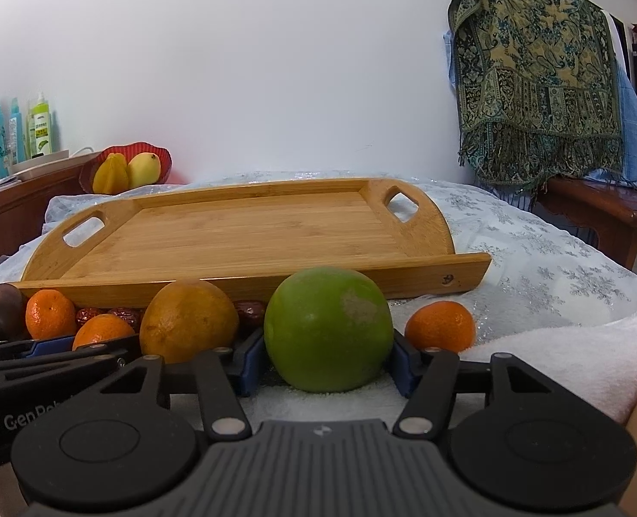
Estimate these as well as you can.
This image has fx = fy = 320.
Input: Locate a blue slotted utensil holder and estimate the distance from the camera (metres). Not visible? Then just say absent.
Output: absent
Input: Is point <543, 318> or is point <398, 21> the farther one from the camera?
Output: Farther: point <398, 21>
Input: Where in the image do you see a green fruit, and how far from the camera (in metres)? Not visible? Then just say absent.
Output: <328, 329>, 0.10 m
